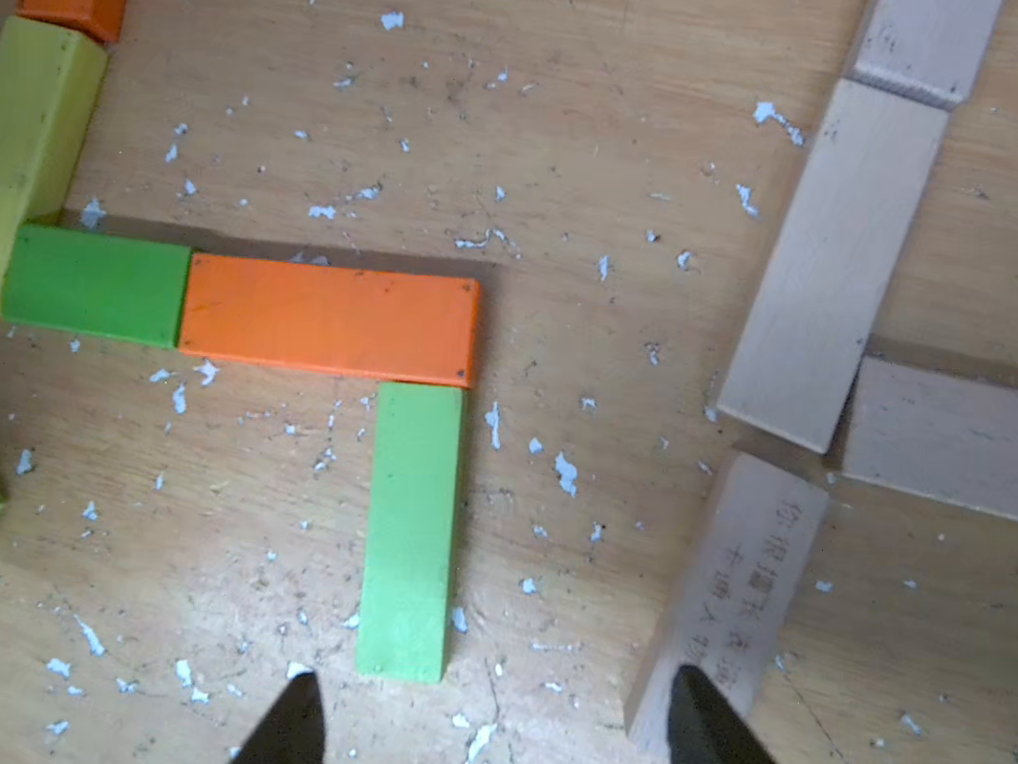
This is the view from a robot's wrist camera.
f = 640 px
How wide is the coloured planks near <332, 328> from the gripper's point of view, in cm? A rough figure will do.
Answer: About 3 centimetres, judging by the image.
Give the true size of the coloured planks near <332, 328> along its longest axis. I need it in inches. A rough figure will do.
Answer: I'd guess 4 inches.
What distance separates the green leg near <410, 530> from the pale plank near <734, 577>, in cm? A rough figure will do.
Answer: I get 9 centimetres.
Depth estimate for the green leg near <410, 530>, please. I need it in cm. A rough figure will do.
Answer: Somewhere near 18 centimetres.
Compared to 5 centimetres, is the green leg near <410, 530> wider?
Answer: no
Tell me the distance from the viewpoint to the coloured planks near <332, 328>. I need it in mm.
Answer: Roughly 186 millimetres from the viewpoint.
